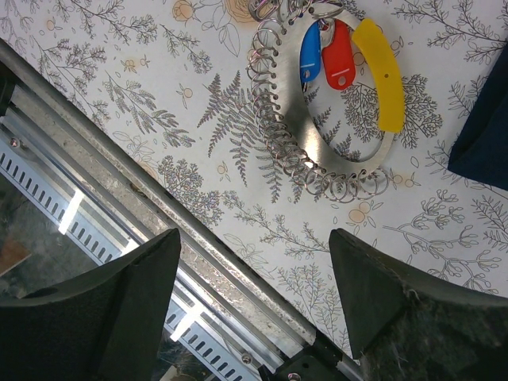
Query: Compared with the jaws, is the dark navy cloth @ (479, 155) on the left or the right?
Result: right
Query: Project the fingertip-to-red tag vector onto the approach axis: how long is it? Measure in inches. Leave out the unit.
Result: 6
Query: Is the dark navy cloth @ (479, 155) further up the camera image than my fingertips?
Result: yes
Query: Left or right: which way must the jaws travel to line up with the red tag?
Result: right
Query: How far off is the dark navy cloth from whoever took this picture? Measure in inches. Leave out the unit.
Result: 8
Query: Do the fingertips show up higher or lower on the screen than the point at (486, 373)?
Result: higher
